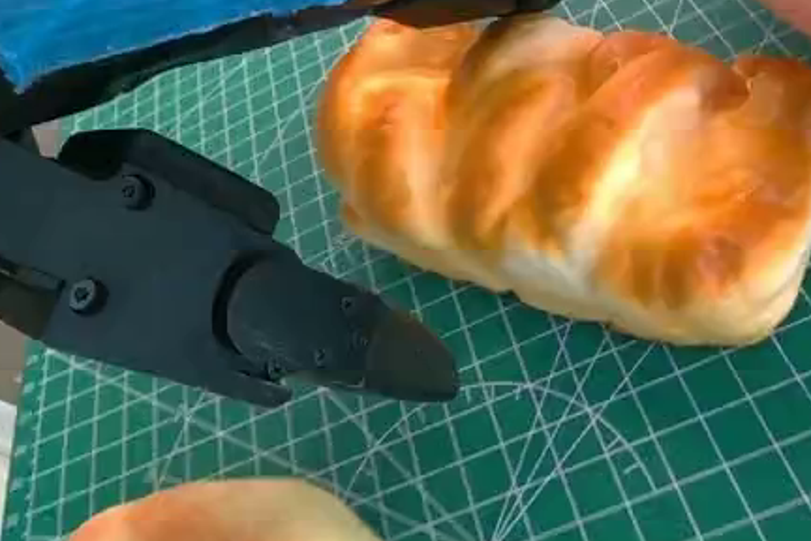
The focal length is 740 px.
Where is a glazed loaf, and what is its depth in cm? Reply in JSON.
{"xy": [582, 171], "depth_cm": 13.8}
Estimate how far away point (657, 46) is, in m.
0.148
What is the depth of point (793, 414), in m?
0.132
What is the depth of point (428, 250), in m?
0.160
